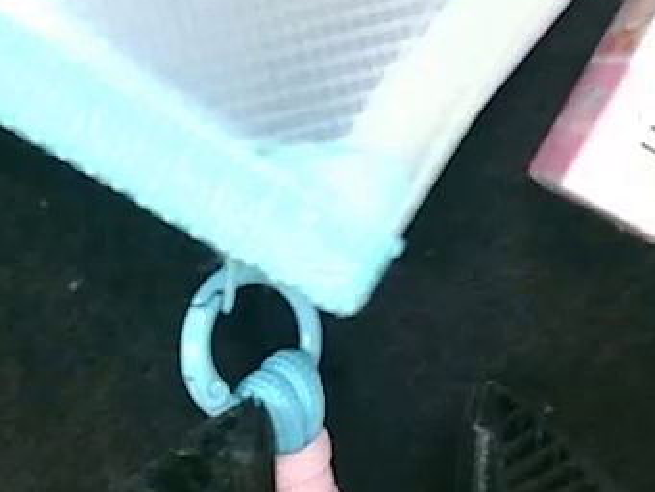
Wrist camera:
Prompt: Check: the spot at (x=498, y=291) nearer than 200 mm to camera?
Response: Yes

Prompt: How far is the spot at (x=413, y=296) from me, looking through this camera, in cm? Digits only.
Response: 13.1

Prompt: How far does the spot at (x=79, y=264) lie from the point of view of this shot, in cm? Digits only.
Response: 12.5

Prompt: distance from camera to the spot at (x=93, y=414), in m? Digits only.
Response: 0.130

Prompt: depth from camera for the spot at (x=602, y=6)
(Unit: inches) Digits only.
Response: 4.9

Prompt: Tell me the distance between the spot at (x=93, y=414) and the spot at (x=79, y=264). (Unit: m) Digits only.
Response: 0.023

